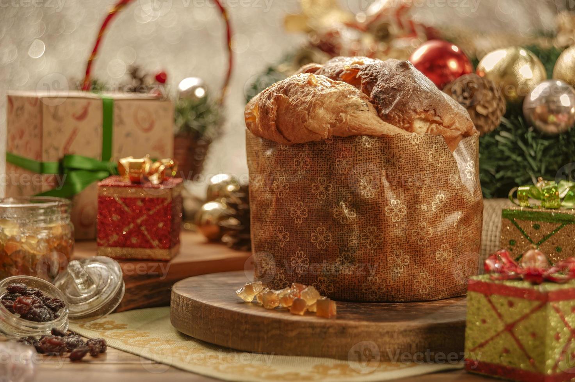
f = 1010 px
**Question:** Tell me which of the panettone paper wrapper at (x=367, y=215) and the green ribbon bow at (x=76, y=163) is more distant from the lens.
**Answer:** green ribbon bow

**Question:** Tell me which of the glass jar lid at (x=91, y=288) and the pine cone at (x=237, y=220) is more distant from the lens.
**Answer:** pine cone

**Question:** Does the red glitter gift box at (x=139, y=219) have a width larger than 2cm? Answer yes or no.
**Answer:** Yes

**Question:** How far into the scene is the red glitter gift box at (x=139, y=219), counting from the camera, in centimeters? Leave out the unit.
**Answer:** 77.8

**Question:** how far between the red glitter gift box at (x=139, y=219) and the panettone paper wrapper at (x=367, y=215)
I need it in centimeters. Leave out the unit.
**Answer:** 19.5

